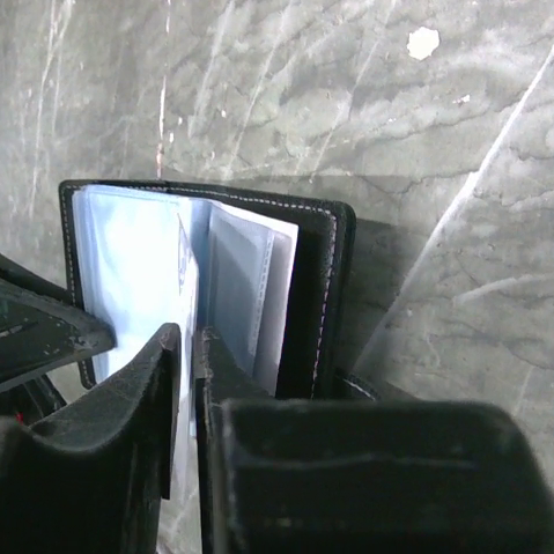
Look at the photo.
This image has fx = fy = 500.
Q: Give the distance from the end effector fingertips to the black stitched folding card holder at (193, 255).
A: 4.0 cm
